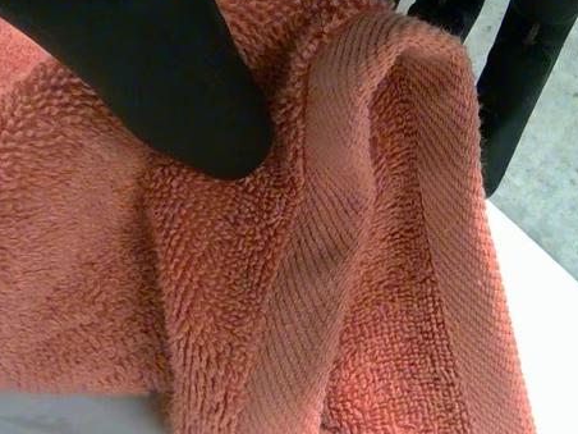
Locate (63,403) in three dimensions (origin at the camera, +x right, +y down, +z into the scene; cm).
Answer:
(-5.5, 4.6, 12.9)

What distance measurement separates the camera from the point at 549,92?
500 millimetres

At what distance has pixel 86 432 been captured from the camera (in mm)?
128

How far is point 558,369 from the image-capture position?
32.0 centimetres

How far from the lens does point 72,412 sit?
0.13 m

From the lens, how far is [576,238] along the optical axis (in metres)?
0.51

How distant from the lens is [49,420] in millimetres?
126

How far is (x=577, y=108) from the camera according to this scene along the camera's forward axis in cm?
48.9

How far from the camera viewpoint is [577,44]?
1.568 feet
